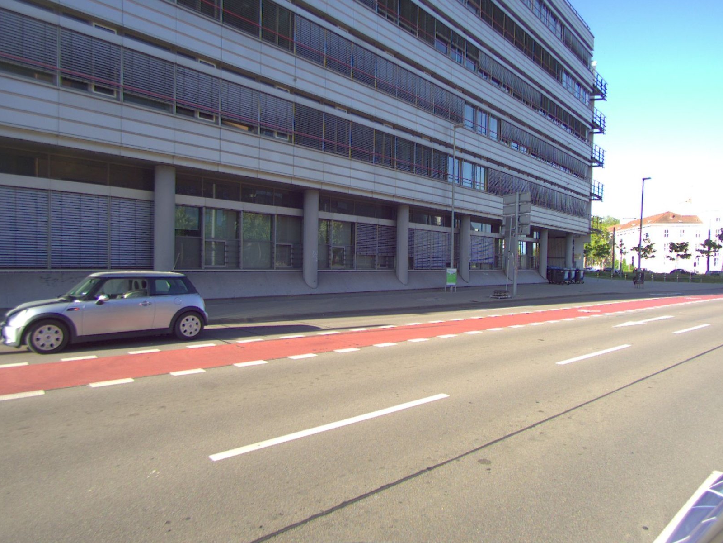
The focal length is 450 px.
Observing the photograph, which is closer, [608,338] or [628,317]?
[608,338]

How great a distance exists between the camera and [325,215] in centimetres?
1952

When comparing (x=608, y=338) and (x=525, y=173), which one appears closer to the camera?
(x=608, y=338)

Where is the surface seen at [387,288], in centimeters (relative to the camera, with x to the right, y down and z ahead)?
(127, 78, 2147)

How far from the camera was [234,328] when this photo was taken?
11.0 m

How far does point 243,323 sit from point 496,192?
20.8 m

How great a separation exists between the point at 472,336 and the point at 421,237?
15.0 m

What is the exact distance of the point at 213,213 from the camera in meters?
16.3

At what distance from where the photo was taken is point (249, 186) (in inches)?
674

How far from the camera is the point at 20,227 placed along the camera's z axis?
1214cm

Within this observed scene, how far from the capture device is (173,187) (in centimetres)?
1428

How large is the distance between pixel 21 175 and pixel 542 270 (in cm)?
3349

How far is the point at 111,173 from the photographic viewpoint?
13.8 metres

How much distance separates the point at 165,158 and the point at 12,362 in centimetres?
821

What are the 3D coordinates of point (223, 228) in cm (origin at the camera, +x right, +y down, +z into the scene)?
(-514, -153, 1662)

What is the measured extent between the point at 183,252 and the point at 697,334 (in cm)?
1497

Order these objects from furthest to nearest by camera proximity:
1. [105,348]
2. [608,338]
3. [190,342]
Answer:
[608,338]
[190,342]
[105,348]

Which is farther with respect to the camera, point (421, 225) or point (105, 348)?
point (421, 225)

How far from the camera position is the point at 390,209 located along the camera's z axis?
22.9 m

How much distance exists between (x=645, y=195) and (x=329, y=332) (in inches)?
1400

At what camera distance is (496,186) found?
2826 centimetres

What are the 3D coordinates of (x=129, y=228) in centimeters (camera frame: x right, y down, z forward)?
(-726, -130, 1398)

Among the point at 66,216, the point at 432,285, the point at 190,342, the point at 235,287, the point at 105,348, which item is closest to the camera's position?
the point at 105,348
